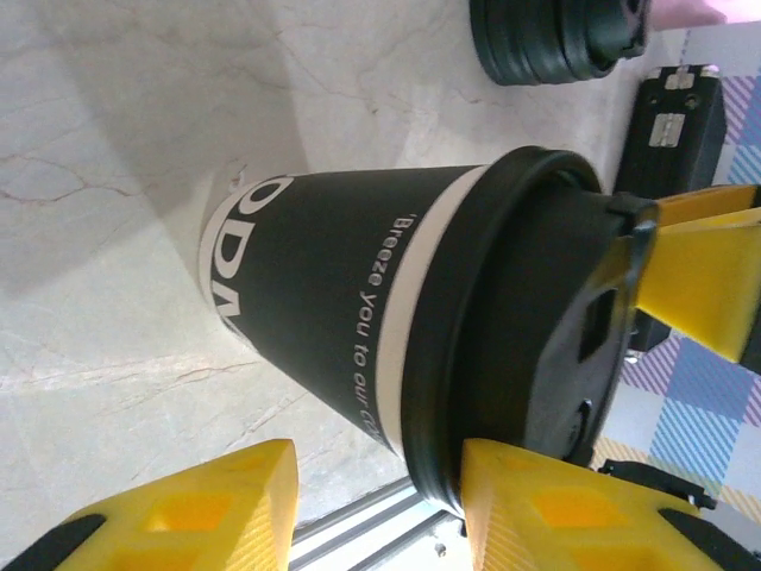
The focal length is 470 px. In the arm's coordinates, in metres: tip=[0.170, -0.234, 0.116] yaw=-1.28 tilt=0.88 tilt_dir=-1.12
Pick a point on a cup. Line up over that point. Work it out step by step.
Cup: at (322, 287)
Spot straight below the gripper: (377, 463)
Offset right in the image ≈ 0.012 m (measured parallel to the ground, though from here the point appears left of the landing spot)
Offset up in the image ≈ 0.029 m
Image right, in the arm's axes = (cos(yaw), sin(yaw)) = (cos(-1.28), sin(-1.28)) = (0.287, -0.958)
Image up, in the arm's axes = (-sin(yaw), cos(yaw)) = (0.958, 0.287)
Move = offset right * image right + offset up * image up = 0.012 * (0.287, -0.958) + 0.029 * (0.958, 0.287) = (0.031, -0.003) m
Target = tip + move = (0.170, -0.234) + (0.031, -0.003) = (0.201, -0.237) m
Length of the move = sqrt(0.031^2 + (-0.003)^2) = 0.031 m
Lined up to begin with (within 0.02 m)? 0.031 >= 0.02, so no
